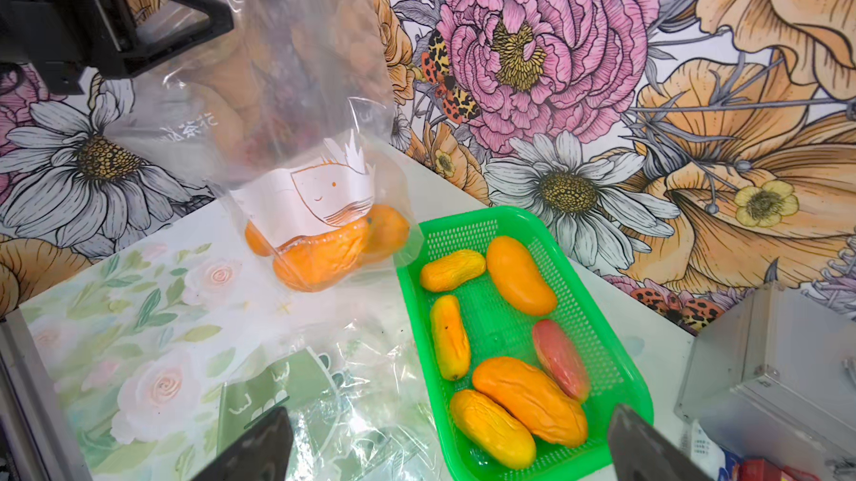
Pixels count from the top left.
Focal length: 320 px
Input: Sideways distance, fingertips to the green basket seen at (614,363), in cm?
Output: Right: 22.0cm.
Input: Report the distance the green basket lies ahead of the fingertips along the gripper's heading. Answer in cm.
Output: 25.3cm.
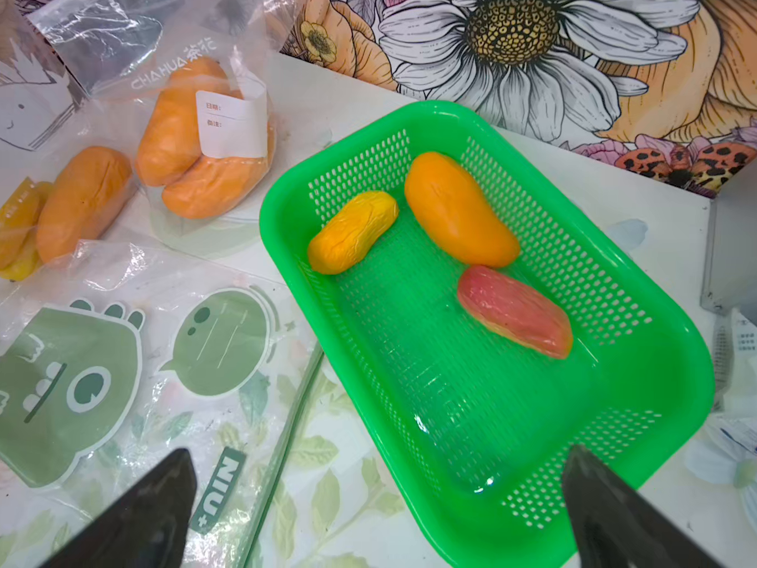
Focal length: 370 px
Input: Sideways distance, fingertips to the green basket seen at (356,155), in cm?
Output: Left: 2.7cm.
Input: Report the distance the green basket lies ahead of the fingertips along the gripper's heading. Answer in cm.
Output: 34.9cm.
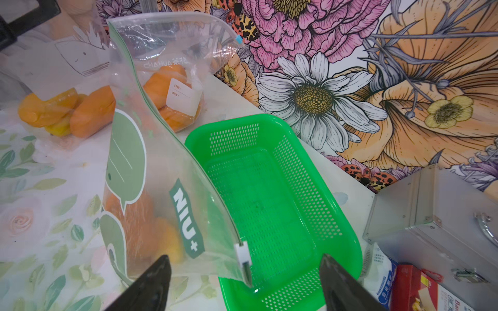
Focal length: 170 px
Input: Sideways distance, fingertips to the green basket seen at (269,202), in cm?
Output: Right: 6.0cm.
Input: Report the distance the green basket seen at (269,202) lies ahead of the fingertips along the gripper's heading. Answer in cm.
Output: 28.3cm.
